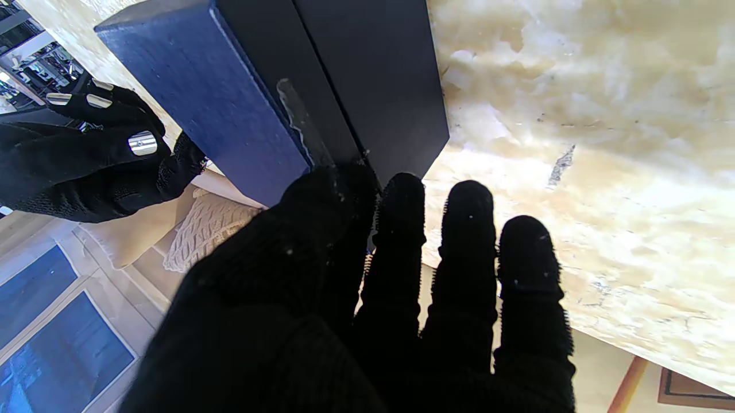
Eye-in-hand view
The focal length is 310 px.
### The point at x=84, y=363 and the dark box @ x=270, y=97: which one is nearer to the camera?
the dark box @ x=270, y=97

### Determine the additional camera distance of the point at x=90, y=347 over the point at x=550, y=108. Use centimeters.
around 30.8 cm

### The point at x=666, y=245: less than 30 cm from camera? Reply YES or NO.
YES

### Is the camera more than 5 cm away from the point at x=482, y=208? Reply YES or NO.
YES

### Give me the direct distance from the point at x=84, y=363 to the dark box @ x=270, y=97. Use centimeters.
around 57.9 cm

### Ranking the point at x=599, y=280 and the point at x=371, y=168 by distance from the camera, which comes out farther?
the point at x=599, y=280

